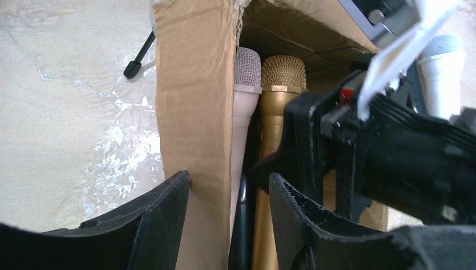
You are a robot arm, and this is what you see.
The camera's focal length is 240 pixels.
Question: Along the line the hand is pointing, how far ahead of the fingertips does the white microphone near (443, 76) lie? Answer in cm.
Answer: 22.6 cm along the approach axis.

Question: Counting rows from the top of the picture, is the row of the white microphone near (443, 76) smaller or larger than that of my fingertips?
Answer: The row number is smaller for the white microphone near (443, 76).

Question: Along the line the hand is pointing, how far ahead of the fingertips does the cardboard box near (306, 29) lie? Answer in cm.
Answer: 10.6 cm along the approach axis.

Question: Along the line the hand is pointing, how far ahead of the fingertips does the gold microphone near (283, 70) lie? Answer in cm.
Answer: 10.9 cm along the approach axis.

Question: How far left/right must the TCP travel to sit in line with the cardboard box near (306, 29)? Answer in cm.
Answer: Estimate: 5.8 cm right.

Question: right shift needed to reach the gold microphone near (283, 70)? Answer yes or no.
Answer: yes

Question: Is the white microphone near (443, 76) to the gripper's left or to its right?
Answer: Confirmed: right.

